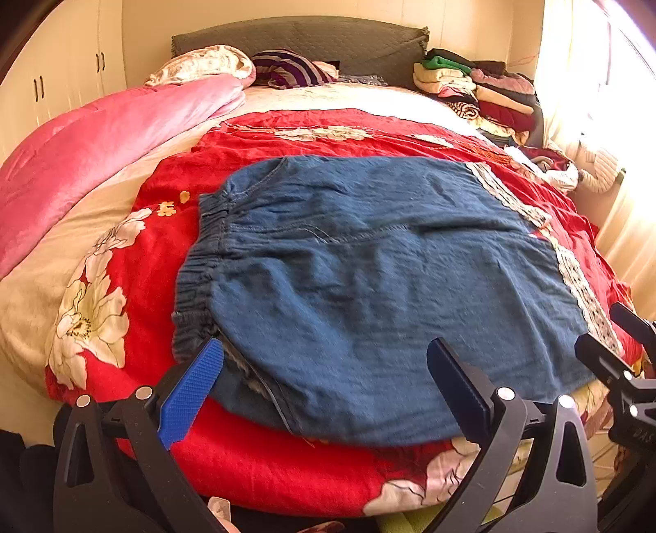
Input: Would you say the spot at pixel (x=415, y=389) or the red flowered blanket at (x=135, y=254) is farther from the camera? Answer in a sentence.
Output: The farther one is the red flowered blanket at (x=135, y=254).
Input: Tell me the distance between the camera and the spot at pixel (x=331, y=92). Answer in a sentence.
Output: The depth is 104.7 cm.
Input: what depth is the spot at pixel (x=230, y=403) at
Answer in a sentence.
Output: I'd estimate 14.1 cm.
